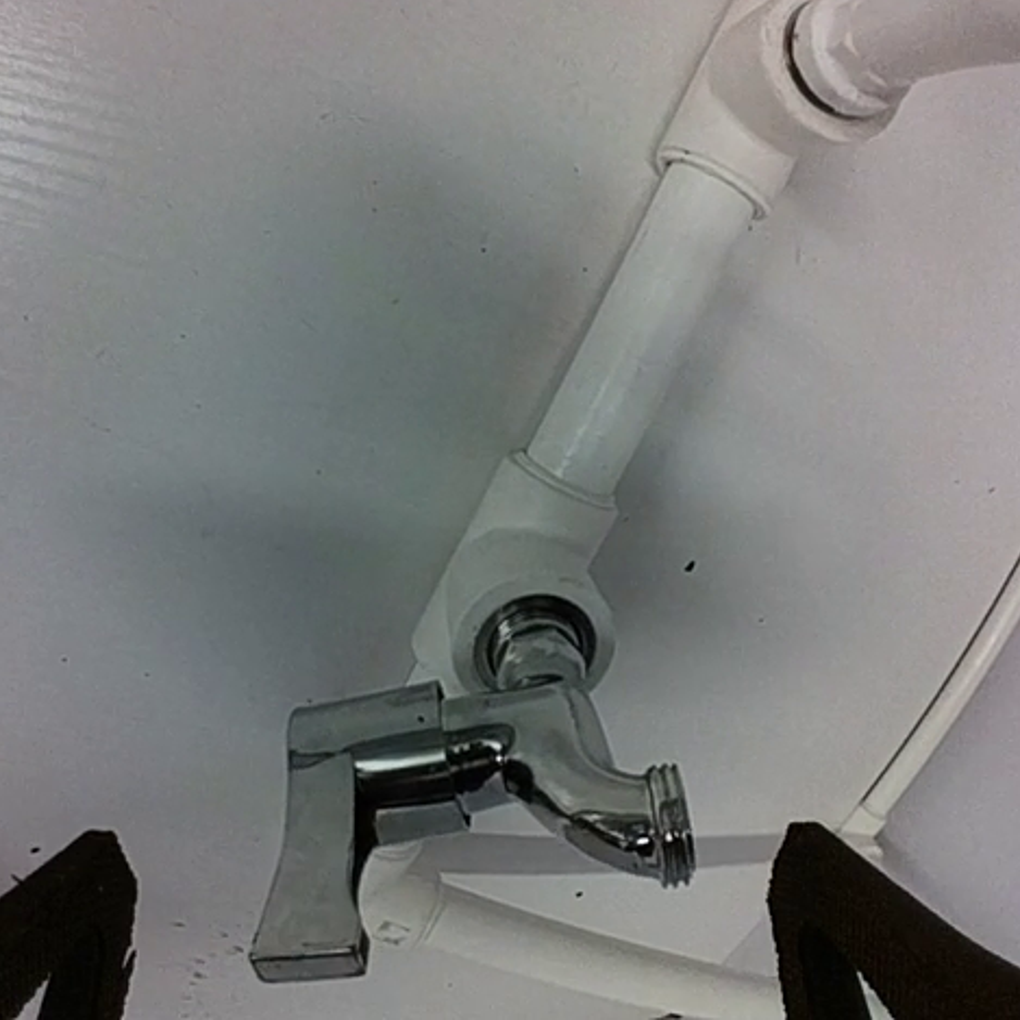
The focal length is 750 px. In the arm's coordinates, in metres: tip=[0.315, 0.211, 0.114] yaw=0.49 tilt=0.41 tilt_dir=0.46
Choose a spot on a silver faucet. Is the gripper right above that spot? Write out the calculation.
Silver faucet: at (438, 764)
Where the gripper would land: (279, 509)
Gap right in the image ≈ 0.007 m
Gap up in the image ≈ -0.008 m
Image right, in the arm's axes = (cos(yaw), sin(yaw)) = (cos(0.49), sin(0.49)) = (0.882, 0.471)
Image up, in the arm's axes = (-sin(yaw), cos(yaw)) = (-0.471, 0.882)
Move = gap right · image right + gap up · image up = 0.007 · (0.882, 0.471) + (-0.008) · (-0.471, 0.882) = (0.010, -0.004) m
Goal = tip + move = (0.315, 0.211) + (0.010, -0.004) = (0.325, 0.207) m
Distance to move = √(0.010² + (-0.004)²) = 0.011 m
Lined up (within 0.02 m)? 0.011 < 0.02, so yes
